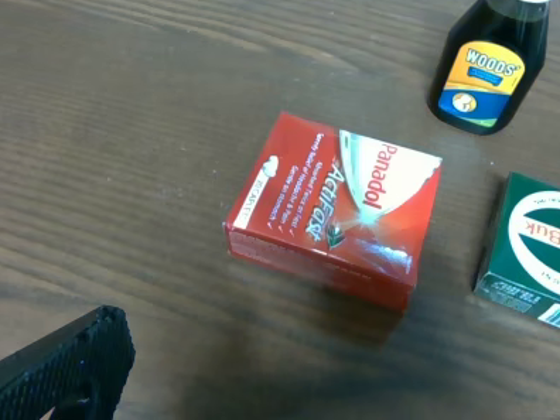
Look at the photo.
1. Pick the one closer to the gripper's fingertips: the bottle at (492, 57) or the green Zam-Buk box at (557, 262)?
The green Zam-Buk box
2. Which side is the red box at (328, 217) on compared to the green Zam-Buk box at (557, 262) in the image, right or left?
Left
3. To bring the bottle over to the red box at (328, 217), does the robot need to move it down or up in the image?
Down
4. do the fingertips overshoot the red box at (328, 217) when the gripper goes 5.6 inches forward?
Yes
